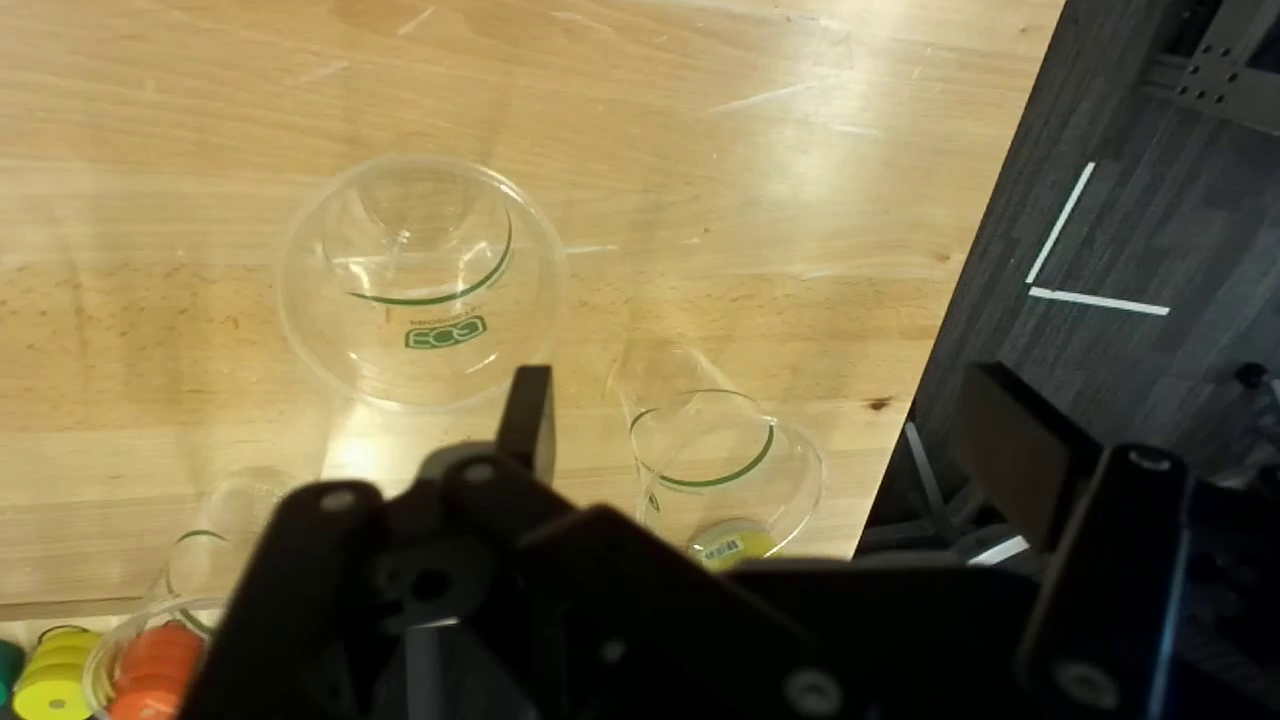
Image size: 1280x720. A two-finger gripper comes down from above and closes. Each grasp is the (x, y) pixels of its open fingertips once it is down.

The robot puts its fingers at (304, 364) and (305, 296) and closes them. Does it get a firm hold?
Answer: No

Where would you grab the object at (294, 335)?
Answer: [[267, 337], [337, 318]]

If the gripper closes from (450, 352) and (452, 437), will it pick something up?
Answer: Yes

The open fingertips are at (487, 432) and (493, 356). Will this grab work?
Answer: No

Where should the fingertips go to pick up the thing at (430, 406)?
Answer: [[444, 369], [445, 422]]

